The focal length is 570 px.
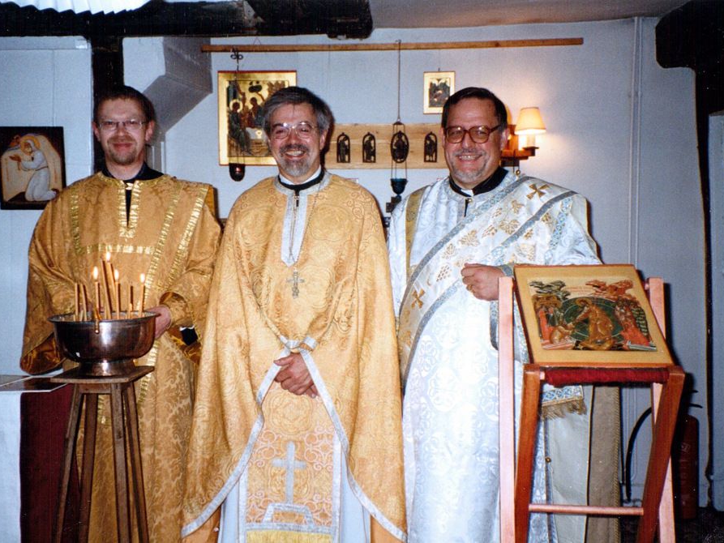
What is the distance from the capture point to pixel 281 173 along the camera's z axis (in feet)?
8.47

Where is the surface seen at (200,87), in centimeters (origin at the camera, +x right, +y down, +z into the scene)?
(-130, -149, 460)

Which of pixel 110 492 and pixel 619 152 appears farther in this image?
pixel 619 152

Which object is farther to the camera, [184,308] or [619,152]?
[619,152]

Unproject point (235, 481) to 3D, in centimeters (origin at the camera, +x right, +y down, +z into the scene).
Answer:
(-52, 87, 236)

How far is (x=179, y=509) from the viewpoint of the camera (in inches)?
101

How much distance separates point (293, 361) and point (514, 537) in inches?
41.8

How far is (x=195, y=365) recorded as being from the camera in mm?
2726

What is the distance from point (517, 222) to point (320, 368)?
1.03 metres

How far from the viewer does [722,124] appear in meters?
4.29

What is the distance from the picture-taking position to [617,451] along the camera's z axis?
255 cm

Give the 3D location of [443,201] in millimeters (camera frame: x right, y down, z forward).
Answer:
(371, -321, 2614)

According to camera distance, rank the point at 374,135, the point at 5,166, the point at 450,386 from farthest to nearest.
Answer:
the point at 374,135 > the point at 5,166 > the point at 450,386

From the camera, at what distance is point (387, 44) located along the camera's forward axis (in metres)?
4.69

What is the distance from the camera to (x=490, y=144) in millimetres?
2491

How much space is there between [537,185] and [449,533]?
150 cm

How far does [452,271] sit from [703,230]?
3.09 m

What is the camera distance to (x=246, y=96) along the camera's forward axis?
15.7 ft

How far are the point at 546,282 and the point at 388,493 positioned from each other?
1.12 metres

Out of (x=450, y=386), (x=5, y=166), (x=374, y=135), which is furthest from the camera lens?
(x=374, y=135)

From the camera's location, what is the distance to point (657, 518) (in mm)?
1771

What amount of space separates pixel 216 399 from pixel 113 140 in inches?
50.8

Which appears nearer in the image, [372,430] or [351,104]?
[372,430]
